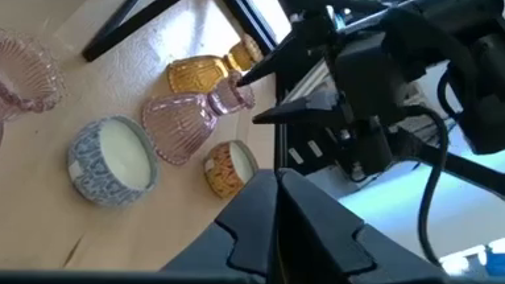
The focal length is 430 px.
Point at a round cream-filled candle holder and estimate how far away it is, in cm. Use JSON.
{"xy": [114, 163], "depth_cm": 28.1}
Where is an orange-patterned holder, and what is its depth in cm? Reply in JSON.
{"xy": [231, 167], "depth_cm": 42.0}
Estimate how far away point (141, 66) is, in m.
0.42
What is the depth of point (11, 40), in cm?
17.9
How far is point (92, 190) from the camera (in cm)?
28.1
